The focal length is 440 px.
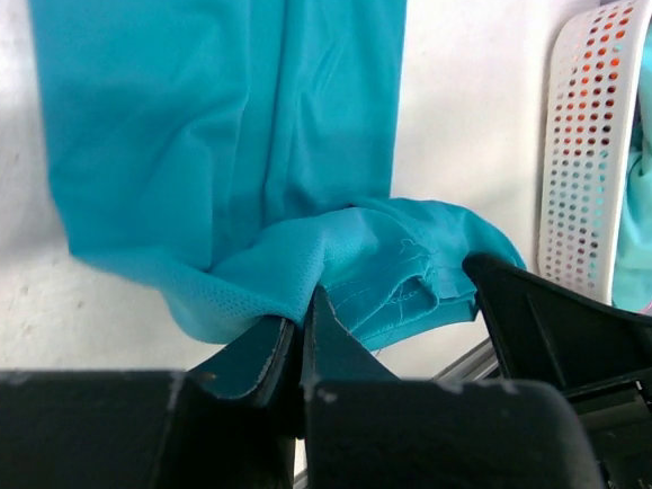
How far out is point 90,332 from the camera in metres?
0.22

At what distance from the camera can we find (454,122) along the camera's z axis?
1.229 feet

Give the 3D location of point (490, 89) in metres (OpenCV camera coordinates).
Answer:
(0.149, -0.140, 0.398)

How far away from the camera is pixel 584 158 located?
1.412 feet

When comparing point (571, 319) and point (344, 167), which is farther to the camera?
point (344, 167)

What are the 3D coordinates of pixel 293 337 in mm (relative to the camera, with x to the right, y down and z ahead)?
(-7, 21, 100)

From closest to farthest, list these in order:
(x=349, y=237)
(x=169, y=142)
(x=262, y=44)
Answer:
(x=349, y=237), (x=169, y=142), (x=262, y=44)

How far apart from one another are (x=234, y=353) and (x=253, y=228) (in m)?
0.19

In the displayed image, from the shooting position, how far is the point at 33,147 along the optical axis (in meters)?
0.19

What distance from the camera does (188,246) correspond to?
0.23 metres

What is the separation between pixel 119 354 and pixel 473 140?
0.33m

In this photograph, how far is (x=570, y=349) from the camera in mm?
211

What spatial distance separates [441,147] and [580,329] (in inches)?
8.01

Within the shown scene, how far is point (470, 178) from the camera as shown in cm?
40.6

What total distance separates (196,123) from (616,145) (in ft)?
1.23

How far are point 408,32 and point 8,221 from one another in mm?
277

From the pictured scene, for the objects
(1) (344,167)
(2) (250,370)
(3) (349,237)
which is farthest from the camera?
(1) (344,167)

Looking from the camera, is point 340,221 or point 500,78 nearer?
point 340,221

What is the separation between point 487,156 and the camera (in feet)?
1.36

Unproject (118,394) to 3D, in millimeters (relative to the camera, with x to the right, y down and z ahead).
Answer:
(-15, 11, 32)

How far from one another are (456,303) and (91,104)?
0.21m

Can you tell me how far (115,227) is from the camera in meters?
0.22

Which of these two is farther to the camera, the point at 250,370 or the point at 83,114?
the point at 83,114
